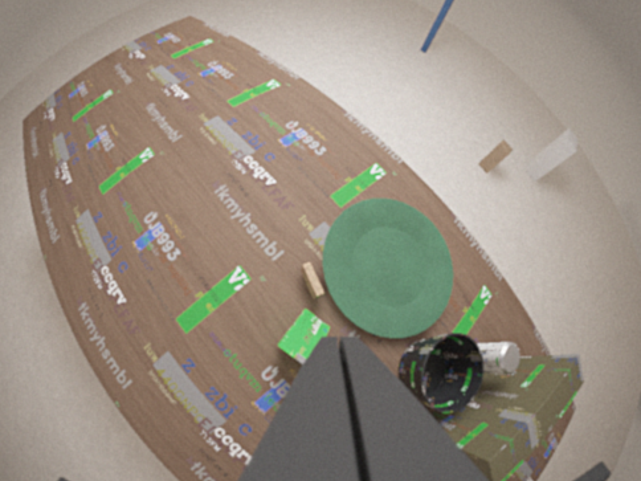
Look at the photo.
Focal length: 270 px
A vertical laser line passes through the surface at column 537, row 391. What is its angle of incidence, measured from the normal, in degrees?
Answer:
Approx. 90°
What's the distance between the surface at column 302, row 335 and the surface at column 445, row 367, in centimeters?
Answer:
Approx. 29.2 centimeters
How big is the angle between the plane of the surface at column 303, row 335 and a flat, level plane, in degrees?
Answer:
Approx. 53°
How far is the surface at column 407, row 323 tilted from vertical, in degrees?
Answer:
Approx. 78°
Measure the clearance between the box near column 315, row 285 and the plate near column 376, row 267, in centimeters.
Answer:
Approx. 1.3 centimeters
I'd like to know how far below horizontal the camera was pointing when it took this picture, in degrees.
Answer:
Approx. 67°
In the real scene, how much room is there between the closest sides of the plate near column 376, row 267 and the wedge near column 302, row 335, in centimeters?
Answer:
Approx. 3.4 centimeters
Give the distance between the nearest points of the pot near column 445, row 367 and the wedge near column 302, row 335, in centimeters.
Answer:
Approx. 14.0 centimeters
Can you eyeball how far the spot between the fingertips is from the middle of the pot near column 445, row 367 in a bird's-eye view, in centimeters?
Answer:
Approx. 25.0 centimeters
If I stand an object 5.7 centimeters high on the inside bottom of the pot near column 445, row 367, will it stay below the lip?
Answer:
Yep
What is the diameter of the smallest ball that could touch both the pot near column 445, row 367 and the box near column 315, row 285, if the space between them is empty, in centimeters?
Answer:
Approx. 17.5 centimeters
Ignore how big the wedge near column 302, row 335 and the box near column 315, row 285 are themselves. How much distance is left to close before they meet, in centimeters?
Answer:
Approx. 2.1 centimeters
